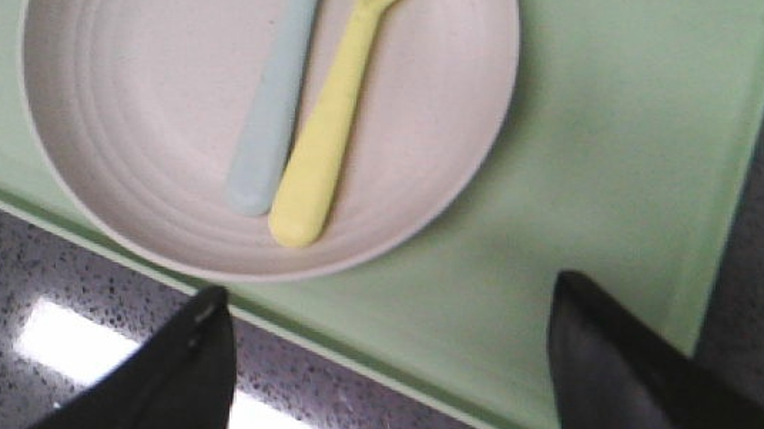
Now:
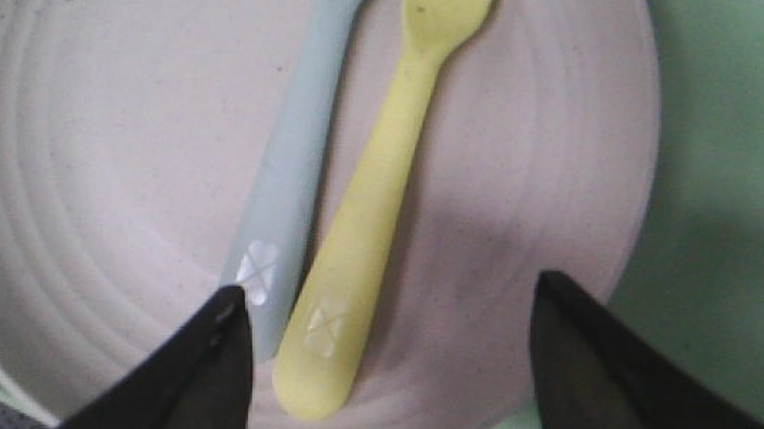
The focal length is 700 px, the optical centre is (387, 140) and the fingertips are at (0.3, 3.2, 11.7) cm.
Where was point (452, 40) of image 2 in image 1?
out of view
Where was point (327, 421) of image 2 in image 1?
[305, 248]
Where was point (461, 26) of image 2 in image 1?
out of view
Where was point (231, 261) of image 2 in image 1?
[239, 149]
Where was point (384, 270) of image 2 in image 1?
[344, 145]
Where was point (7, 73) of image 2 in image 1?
[85, 27]
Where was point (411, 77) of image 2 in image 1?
[360, 21]
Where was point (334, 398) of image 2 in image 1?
[310, 235]
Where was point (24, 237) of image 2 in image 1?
[96, 134]
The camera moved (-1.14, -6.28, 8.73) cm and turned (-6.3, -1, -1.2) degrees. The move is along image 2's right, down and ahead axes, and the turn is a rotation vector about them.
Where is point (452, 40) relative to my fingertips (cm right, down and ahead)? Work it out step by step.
In image 1: out of view, so can't triangulate
Estimated depth ≈ 19.8 cm
Right of the camera = (x - centre x) · depth / focal length = (452 - 387) · 19.8 / 700 = 1.8 cm
Down from the camera = (y - centre y) · depth / focal length = (40 - 140) · 19.8 / 700 = -2.8 cm
From the fingertips = (right, down, depth) - fingertips = (1.8, -2.8, 19.8) - (0.3, 3.2, 11.7) = (1.5, -6.0, 8.1) cm
If I closed now, would that point be between the fingertips? no
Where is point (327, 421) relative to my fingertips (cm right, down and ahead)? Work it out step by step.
In image 1: (305, 248)
Lens distortion: small
Without the rotation = (305, 248) rotated by (6.3, 1, 1.2) degrees = (317, 168)
Disparity in y = 168 - 421 = -253 px
Pixels from centre = 168 - 140 = 28 px
Depth = (focal length · move down - pixels from centre · move ahead) / disparity = (700 · (-6.28) - 28 · 8.73) / (-253) = (-4396 - 244.44) / (-253) = -4640.44 / (-253) = 18.3 cm
Right of the camera = (x - centre x) · depth / focal length = (327 - 387) · 18.3 / 700 = -1.6 cm
Down from the camera = (y - centre y) · depth / focal length = (421 - 140) · 18.3 / 700 = 7.3 cm
From the fingertips = (right, down, depth) - fingertips = (-1.6, 7.3, 18.3) - (0.3, 3.2, 11.7) = (-1.9, 4.1, 6.6) cm
If I closed now, would that point be between the fingertips? no
